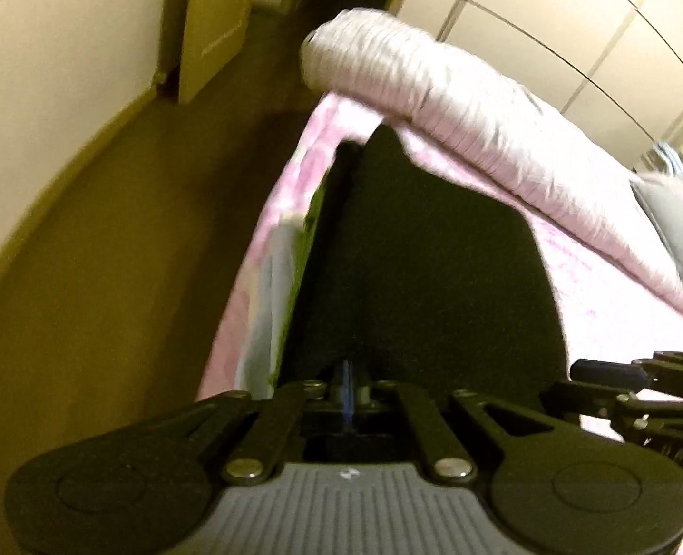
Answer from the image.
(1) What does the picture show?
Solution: A black gripper is in front of a dark, fabric-like object on a bed with pink and white bedding.
(2) Identify whichever of the point at <406, 228> and the brown floor @ <95, 244> lies farther from the camera.
Solution: The brown floor @ <95, 244>, it's more distant.
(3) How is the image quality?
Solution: Dim, grainy and slightly blurry.
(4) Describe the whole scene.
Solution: A bedroom is seen from above a gripper, with a dark object and some folded cloth on a pink and white bed. A rolled-up, light-coloured quilt lies across the bed, with pale panels behind it. To the left are a brown floor, a pale wall and an open door.
(5) What depth would a depth sensor at the camera report for the point at <189, 329>? Answer in inches.
Solution: 33.7 in or so.
(6) how far away is the point at <632, 122> from the brown floor @ <95, 244>
Answer in inches.
Solution: Straight line: 115.4 in.
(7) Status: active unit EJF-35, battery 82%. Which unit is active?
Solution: The active unit is EJF-35.
